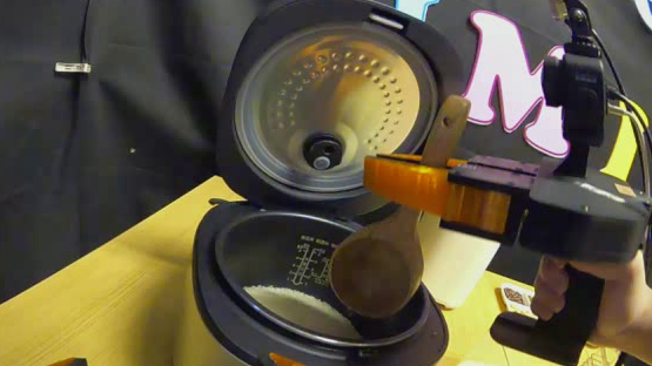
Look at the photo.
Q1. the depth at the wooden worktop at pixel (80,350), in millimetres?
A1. Depth: 279 millimetres.

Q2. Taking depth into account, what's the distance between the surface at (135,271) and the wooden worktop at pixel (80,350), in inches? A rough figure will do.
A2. About 7 inches apart.

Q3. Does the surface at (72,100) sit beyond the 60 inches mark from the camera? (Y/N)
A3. N

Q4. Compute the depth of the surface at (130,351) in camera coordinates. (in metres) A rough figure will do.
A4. Looks like 0.31 metres.

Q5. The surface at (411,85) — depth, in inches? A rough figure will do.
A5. That's 14 inches.

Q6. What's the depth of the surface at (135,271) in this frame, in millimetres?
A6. The camera is 437 millimetres from the surface at (135,271).

